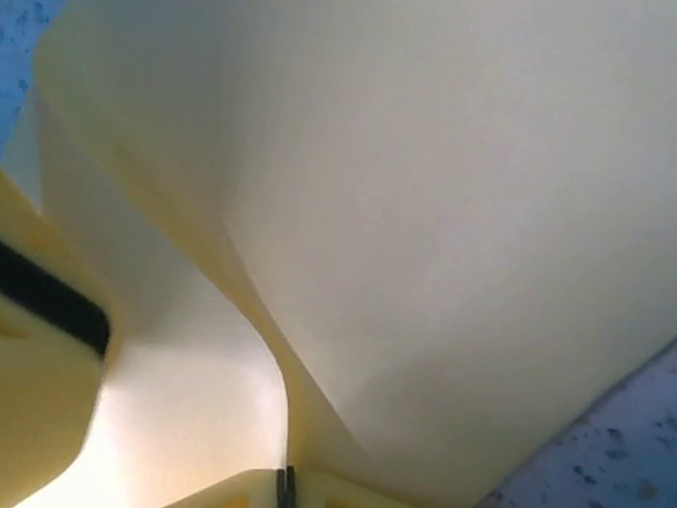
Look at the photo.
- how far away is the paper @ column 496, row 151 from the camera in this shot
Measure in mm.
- 76mm
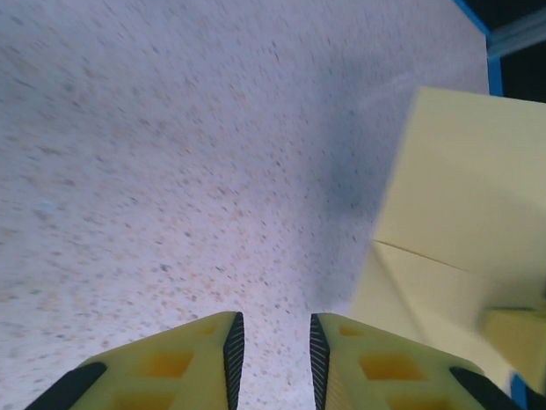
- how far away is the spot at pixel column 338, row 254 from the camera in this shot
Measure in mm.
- 319mm
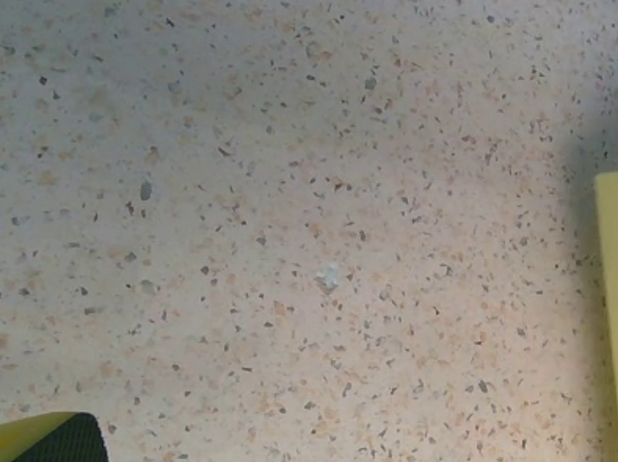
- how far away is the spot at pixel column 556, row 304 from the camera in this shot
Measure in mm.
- 236mm
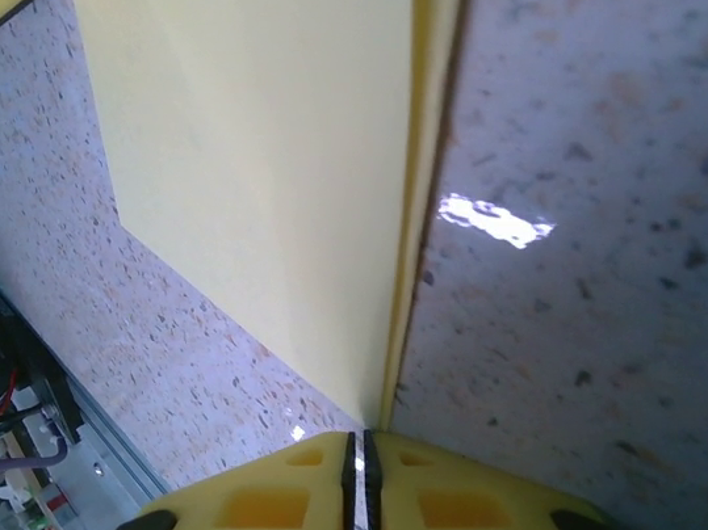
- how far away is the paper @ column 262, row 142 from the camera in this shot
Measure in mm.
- 81mm
